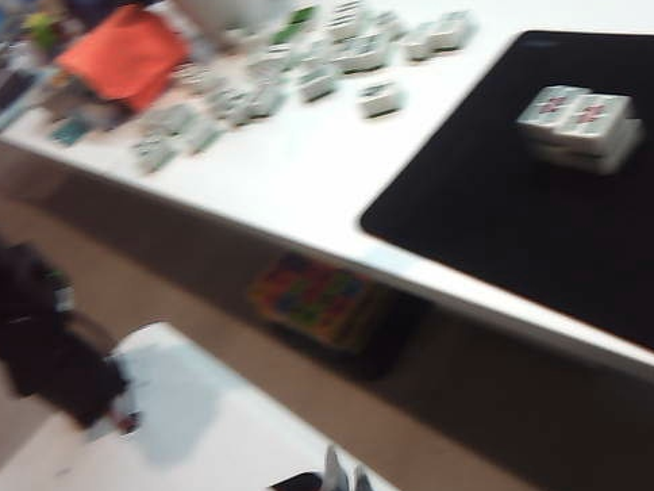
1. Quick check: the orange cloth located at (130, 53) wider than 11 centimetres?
yes
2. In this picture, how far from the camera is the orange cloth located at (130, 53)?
Approximately 94.4 centimetres.
